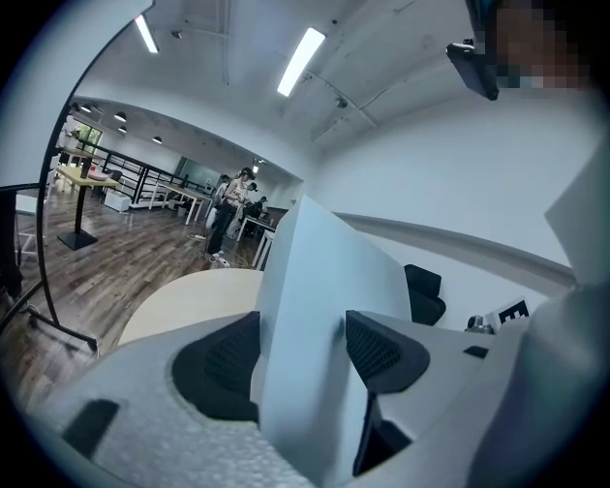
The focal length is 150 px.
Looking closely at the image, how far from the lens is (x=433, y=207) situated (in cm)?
94.5

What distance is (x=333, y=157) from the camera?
277.8cm

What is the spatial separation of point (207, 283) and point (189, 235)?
289.9 cm

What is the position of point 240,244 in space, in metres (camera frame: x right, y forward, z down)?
(-1.708, 3.694, 0.020)

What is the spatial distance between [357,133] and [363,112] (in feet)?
1.913

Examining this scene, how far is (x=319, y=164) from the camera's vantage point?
3313 millimetres

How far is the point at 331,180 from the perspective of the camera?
2531 millimetres

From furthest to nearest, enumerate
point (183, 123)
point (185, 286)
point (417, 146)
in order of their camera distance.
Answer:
point (183, 123) → point (417, 146) → point (185, 286)

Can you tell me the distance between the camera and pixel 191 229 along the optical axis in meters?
2.853

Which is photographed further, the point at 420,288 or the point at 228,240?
the point at 228,240

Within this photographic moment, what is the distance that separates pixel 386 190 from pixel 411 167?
360 mm

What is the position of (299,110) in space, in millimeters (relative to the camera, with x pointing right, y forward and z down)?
(-95, 2372, -2748)

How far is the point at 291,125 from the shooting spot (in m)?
2.824

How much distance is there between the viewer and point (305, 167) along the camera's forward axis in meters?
3.208

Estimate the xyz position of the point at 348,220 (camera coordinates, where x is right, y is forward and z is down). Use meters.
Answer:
(0.613, 2.024, -0.336)

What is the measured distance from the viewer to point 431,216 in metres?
0.947

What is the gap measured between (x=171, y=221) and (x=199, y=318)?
12.288 feet

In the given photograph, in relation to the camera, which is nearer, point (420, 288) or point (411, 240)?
point (420, 288)

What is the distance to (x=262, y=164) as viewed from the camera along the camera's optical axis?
14.290ft

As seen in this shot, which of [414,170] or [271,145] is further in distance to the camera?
[271,145]

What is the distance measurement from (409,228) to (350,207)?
31.70 inches

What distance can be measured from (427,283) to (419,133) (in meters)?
1.608

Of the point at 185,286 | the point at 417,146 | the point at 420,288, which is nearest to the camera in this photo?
the point at 185,286
